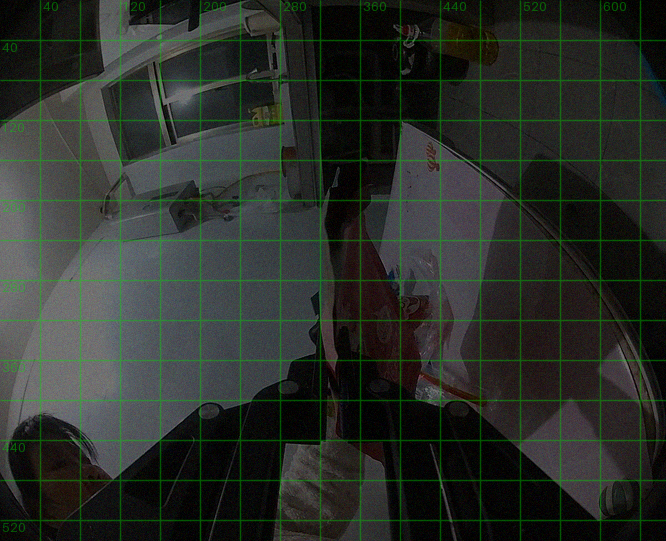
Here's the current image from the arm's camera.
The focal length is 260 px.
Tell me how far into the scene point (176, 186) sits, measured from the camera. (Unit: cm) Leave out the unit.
132.6
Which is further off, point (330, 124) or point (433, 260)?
point (330, 124)
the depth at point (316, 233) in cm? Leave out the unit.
117.6
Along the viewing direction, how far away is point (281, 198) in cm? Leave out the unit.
135.3
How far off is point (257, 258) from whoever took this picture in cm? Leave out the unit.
107.3
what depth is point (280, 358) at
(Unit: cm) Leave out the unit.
75.5
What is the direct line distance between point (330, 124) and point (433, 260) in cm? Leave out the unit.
106.6
